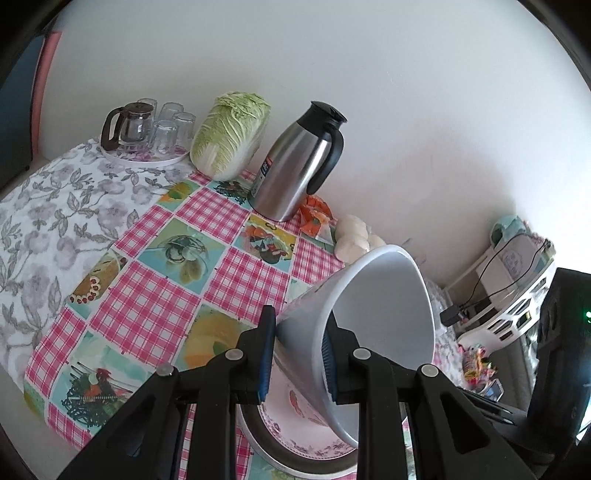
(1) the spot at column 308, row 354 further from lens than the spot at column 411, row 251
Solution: No.
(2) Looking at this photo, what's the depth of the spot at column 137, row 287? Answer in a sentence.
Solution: In camera coordinates, the spot at column 137, row 287 has a depth of 25.7 cm.
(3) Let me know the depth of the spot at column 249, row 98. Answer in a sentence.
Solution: The spot at column 249, row 98 lies at roughly 37.4 cm from the camera.
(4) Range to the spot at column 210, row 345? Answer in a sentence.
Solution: In camera coordinates, the spot at column 210, row 345 has a depth of 26.7 cm.
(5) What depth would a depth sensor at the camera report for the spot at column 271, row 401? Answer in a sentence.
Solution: The estimated depth of the spot at column 271, row 401 from the camera is 22.1 cm.
